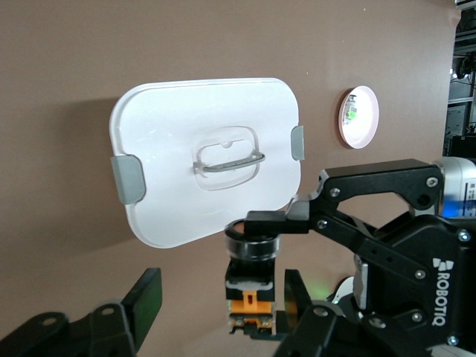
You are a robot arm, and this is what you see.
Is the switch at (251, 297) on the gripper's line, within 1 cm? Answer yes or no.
no
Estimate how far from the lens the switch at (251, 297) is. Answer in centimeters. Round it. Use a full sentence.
From where the picture was taken, the switch at (251, 297) is about 19 cm away.
